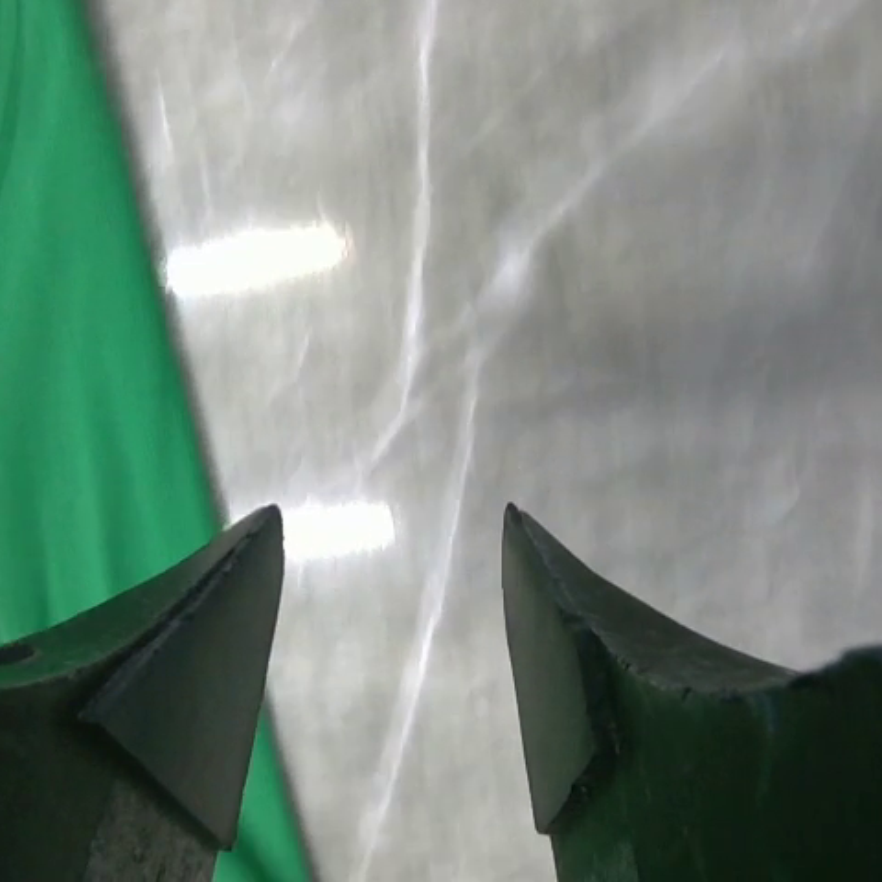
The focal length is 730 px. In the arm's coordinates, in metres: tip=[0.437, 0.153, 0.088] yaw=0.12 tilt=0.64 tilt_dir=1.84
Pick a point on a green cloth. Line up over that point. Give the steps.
Green cloth: pixel (10, 476)
Spot straight below the gripper: (428, 438)
Offset right in the image ≈ -0.136 m
Offset up in the image ≈ -0.015 m
Image right, in the arm's axes = (cos(yaw), sin(yaw)) = (cos(0.12), sin(0.12)) = (0.993, 0.120)
Image up, in the arm's axes = (-sin(yaw), cos(yaw)) = (-0.120, 0.993)
Move = offset right × image right + offset up × image up = -0.136 × (0.993, 0.120) + (-0.015) × (-0.120, 0.993) = (-0.133, -0.031) m
Goal = tip + move = (0.437, 0.153) + (-0.133, -0.031) = (0.304, 0.122) m
Distance to move = √((-0.133)² + (-0.031)²) = 0.137 m
Lined up already (within 0.02 m)? 0.137 ≥ 0.02, so no
